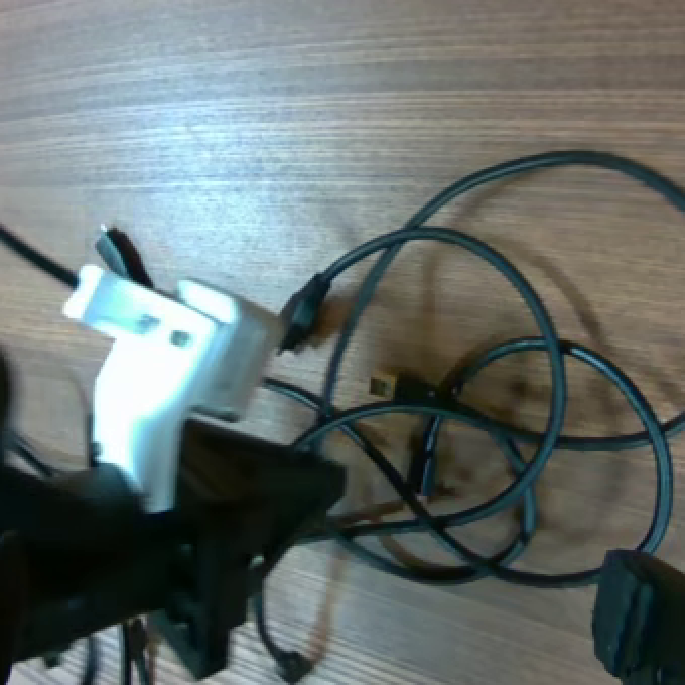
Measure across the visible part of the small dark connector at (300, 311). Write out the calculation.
Actual span ≈ 4.1 cm
Endpoints: (287, 350), (314, 274)
Span in the image = √((314 - 287)² + (350 - 274)²) = 81 px
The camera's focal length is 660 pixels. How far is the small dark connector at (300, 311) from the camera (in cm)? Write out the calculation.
Distance = focal length · actual span / span in the image = 660 · 4.1 / 81 = 33.4 cm
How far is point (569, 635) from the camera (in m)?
0.291
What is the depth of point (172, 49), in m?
0.356
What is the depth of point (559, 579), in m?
0.287
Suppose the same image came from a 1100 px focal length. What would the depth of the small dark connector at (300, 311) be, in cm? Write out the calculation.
Distance = focal length · actual span / span in the image = 1100 · 4.1 / 81 = 55.7 cm
